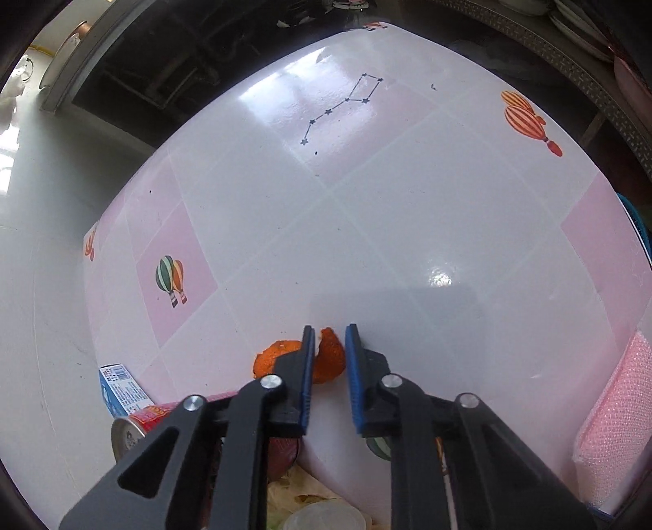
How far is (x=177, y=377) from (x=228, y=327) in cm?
8.2

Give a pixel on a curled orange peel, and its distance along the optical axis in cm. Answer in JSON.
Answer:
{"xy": [331, 359], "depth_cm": 12.9}

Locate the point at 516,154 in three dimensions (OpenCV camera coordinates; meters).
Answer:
(0.117, -0.074, 0.107)

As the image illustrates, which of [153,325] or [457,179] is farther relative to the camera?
[153,325]

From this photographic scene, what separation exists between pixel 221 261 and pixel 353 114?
5.58 inches

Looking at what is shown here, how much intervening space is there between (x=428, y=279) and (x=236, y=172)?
15.9 centimetres

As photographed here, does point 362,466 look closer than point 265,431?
No

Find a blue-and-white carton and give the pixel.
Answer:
[120,389]

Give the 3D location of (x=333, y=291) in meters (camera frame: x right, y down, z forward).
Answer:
(0.005, 0.009, 0.140)

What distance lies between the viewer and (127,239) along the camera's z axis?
0.234m

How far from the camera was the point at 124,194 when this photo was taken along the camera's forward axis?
0.848 ft

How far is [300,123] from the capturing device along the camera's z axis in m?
0.163

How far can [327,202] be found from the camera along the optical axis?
0.147m

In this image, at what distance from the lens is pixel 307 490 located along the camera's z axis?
127mm

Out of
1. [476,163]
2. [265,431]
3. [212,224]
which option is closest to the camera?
[265,431]

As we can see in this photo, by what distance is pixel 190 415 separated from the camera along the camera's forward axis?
0.202ft

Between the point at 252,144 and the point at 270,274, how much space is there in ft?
0.359

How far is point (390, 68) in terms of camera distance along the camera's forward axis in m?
0.143

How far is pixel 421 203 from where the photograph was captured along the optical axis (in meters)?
0.128
